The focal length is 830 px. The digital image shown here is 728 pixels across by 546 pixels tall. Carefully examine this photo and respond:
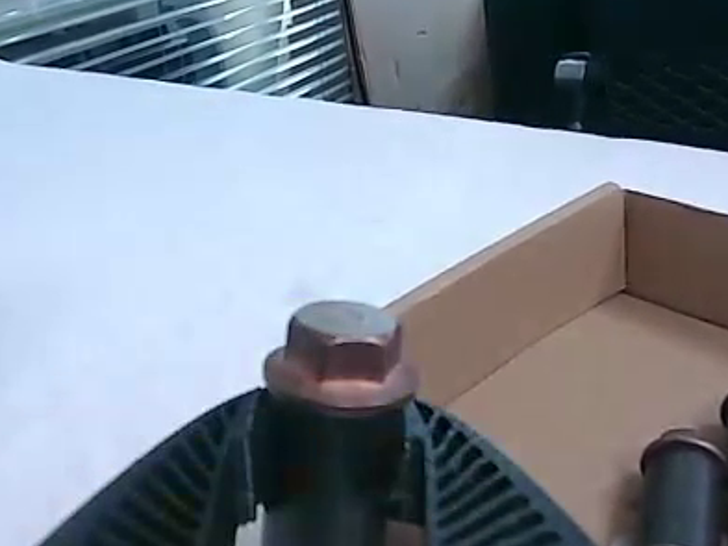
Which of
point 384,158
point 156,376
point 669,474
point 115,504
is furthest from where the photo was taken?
point 384,158

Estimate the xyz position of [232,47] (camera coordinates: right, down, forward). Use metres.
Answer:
(-0.177, -0.304, 1.130)

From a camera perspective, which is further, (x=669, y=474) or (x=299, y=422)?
(x=669, y=474)

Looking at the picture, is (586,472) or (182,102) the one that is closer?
(586,472)

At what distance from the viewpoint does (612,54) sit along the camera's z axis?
75.7 cm

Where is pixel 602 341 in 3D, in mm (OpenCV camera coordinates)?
(80, 23, 279)

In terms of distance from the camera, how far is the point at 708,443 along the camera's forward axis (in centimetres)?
20.6

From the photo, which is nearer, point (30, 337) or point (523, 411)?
point (523, 411)

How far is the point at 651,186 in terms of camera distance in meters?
0.398

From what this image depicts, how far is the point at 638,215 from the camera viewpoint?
288 millimetres

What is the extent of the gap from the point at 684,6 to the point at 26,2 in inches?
27.72

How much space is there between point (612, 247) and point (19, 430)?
0.212 metres

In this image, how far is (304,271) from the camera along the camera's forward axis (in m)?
0.359

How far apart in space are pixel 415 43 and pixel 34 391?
0.948m

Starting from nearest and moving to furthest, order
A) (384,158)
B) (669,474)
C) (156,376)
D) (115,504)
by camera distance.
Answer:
1. (115,504)
2. (669,474)
3. (156,376)
4. (384,158)

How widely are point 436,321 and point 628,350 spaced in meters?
0.077

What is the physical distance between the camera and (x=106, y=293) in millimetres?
361

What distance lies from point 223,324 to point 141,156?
0.206m

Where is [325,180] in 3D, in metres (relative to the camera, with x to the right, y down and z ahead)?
(-0.020, -0.049, 0.439)

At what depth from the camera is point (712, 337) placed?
0.279 m

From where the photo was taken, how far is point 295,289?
350mm

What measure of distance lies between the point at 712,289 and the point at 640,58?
52.5 centimetres

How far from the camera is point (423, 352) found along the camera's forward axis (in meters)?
0.236
